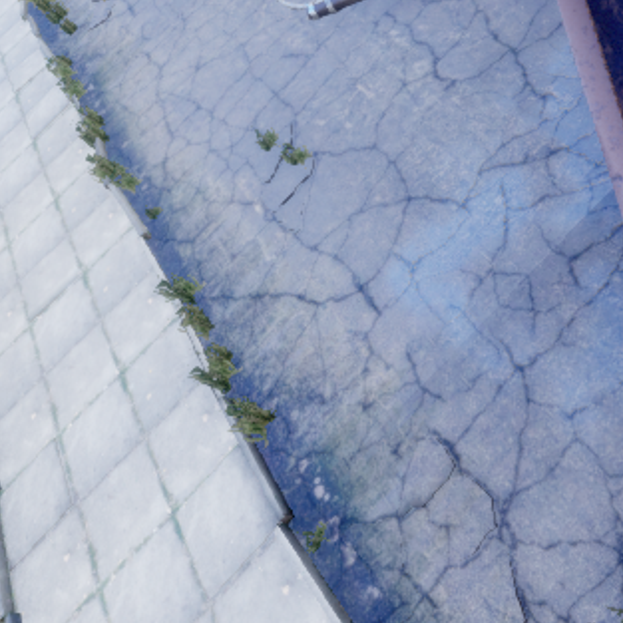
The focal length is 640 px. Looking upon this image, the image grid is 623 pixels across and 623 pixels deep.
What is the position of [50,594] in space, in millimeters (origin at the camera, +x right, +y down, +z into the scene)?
(-2541, 2742, 7827)

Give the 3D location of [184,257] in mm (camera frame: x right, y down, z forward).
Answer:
(-1579, -775, 8664)

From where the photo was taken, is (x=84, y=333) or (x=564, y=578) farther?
(x=84, y=333)

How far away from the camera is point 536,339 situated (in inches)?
219

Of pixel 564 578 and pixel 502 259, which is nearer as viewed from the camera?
pixel 564 578

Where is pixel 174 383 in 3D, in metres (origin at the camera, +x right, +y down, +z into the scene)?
(-1.48, 0.71, 7.93)

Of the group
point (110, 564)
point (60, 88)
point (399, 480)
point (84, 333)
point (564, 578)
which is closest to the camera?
point (564, 578)

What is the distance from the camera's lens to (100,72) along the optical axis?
12.0m

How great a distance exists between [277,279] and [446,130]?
102 inches

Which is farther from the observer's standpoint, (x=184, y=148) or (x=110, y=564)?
(x=184, y=148)

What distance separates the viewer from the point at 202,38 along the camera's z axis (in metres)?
10.6

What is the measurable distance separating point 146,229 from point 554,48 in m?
5.94

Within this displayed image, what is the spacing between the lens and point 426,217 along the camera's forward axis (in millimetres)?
6677

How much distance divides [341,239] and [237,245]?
1.54 m

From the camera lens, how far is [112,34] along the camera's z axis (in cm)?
1238

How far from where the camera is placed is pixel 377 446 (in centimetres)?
615

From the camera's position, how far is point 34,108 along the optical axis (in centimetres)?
1273

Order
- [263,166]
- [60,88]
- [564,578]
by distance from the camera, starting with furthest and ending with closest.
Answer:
1. [60,88]
2. [263,166]
3. [564,578]

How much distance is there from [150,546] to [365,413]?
2601mm

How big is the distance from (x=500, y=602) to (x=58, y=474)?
534 centimetres

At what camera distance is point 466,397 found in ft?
19.0

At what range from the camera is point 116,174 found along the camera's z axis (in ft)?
31.7

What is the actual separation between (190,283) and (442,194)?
10.8 ft
